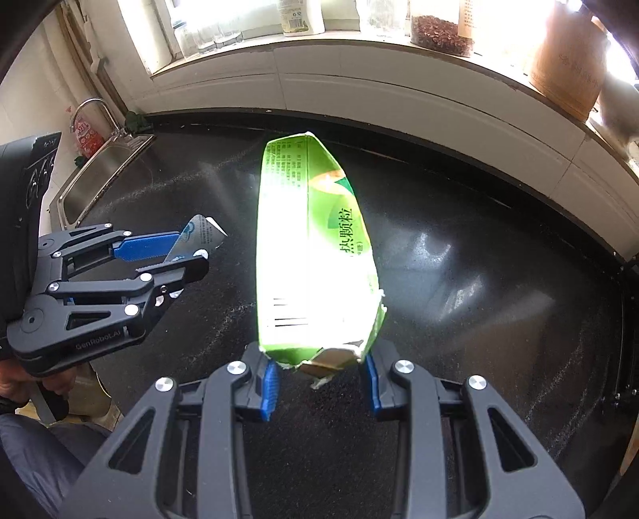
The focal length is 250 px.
Depth to the spot at x=232, y=323, please. Answer: That's 24.1 centimeters.
Q: distance between the spot at x=293, y=358 and the spot at x=222, y=386? Answer: roughly 2.8 centimeters
Please tell me the depth of the spot at x=348, y=66 as seen from the camera. Answer: I'd estimate 24.8 centimeters.
the depth at the spot at x=222, y=386? Answer: Close to 6.6 centimeters.
Can you measure the spot at x=348, y=66 to the spot at x=227, y=393? Answer: Approximately 35.7 centimeters.
